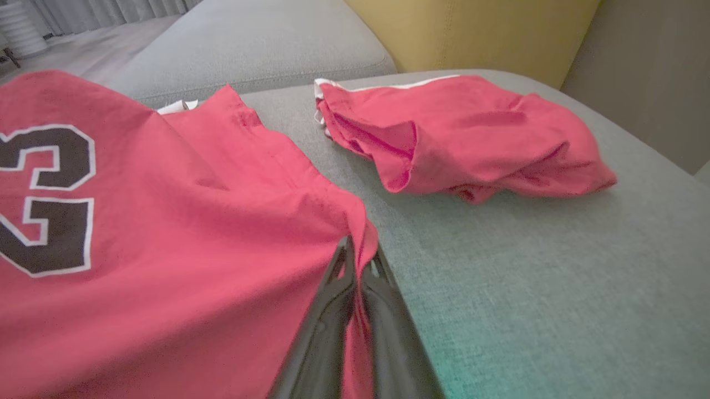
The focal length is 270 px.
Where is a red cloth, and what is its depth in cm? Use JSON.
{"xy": [467, 139], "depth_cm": 14.9}
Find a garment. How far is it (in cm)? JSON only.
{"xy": [161, 276], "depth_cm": 12.7}
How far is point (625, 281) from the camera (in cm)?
13.4
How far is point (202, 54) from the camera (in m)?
0.481
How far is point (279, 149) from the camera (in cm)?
17.8
